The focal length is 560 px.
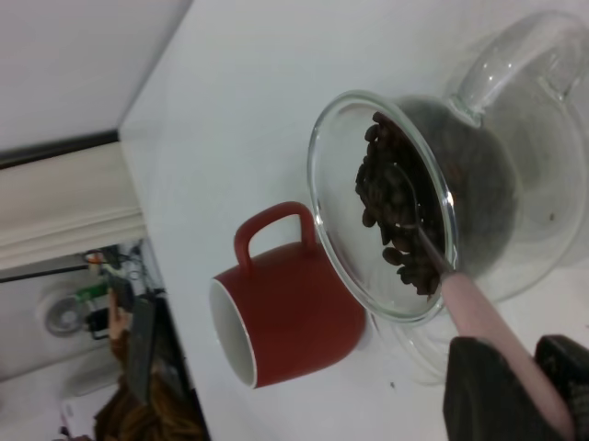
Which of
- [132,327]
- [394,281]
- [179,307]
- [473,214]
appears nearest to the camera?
[473,214]

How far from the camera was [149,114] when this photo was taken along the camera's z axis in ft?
2.418

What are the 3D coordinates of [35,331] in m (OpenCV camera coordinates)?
(-1.200, 0.501, 2.669)

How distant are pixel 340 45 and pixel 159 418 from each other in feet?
5.528

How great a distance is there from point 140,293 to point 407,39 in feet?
4.850

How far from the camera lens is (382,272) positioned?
24.0 cm

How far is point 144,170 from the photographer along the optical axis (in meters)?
0.854

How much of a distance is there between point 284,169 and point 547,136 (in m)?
0.245

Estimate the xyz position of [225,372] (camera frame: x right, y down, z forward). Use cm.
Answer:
(-8.9, 20.3, 77.2)

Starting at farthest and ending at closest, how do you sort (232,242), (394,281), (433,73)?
1. (232,242)
2. (433,73)
3. (394,281)

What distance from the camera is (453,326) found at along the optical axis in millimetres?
308

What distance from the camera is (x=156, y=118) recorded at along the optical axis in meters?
0.710

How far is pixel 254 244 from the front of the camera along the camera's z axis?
0.532 m

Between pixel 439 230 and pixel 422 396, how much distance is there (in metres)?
0.192

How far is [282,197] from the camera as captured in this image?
0.450 metres

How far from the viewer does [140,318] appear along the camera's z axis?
1.474 m

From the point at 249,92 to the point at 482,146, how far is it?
286 mm

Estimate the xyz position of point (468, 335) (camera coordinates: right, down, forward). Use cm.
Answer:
(4.1, 2.5, 12.8)

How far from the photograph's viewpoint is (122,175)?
0.946 metres

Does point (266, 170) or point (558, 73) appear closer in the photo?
point (558, 73)

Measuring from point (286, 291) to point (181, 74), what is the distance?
1.046 feet

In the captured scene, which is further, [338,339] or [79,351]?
[79,351]
